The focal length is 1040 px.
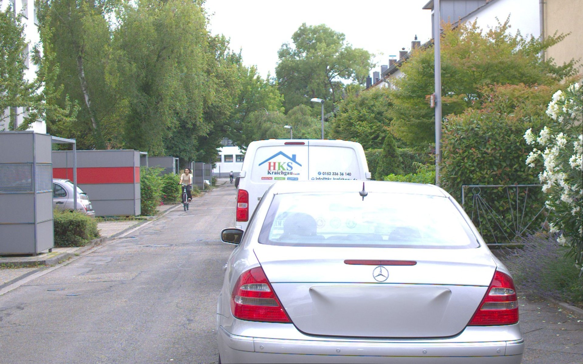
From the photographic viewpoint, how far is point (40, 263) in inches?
702

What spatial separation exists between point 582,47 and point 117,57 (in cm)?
2841

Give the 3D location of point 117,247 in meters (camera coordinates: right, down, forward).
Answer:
(-3.67, 1.45, 22.15)

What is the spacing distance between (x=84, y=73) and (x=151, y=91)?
11.1ft

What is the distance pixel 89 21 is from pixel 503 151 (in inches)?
1437

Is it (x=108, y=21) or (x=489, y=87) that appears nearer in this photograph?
(x=489, y=87)

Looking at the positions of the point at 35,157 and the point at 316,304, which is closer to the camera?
the point at 316,304

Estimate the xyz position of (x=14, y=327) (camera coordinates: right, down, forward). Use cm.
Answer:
(-275, 149, 1042)

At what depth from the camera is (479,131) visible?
1546cm

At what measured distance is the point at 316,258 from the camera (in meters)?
5.50

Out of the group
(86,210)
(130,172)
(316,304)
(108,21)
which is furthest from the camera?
(108,21)

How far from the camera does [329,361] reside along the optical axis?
17.6ft

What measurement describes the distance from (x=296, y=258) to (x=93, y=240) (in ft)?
56.7

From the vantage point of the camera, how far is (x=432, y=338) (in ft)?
17.9

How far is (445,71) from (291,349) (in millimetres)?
14209

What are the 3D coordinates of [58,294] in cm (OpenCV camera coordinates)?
(-297, 148, 1334)

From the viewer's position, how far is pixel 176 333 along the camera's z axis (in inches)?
386

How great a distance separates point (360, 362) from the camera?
5.38 meters

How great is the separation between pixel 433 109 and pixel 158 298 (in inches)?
327

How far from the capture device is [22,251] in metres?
18.9

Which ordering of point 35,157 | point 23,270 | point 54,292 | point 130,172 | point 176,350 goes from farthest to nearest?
point 130,172 → point 35,157 → point 23,270 → point 54,292 → point 176,350

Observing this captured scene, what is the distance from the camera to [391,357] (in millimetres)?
5415
